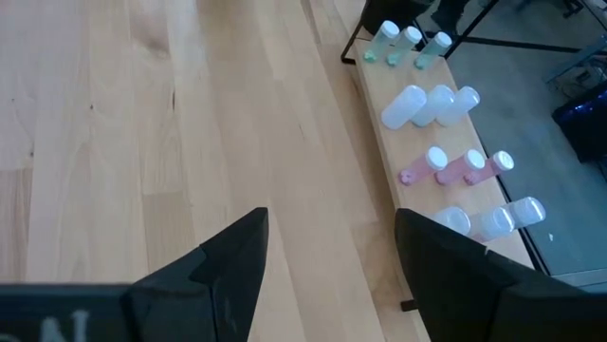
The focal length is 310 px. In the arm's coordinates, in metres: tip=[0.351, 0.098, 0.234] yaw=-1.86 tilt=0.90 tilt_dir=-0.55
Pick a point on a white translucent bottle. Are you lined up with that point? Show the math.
White translucent bottle: pixel (401, 109)
Spot straight below the gripper: (240, 298)
Offset right in the image ≈ 0.178 m
Offset up in the image ≈ 0.230 m
Image right, in the arm's axes = (cos(yaw), sin(yaw)) = (cos(-1.86), sin(-1.86)) = (-0.285, -0.958)
Image up, in the arm's axes = (-sin(yaw), cos(yaw)) = (0.958, -0.285)
Move = offset right · image right + offset up · image up = 0.178 · (-0.285, -0.958) + 0.230 · (0.958, -0.285) = (0.170, -0.236) m
Goal = tip + move = (0.351, 0.098) + (0.170, -0.236) = (0.521, -0.138) m
Distance to move = √(0.170² + (-0.236)²) = 0.291 m
Lined up (within 0.02 m)? 0.291 ≥ 0.02, so no
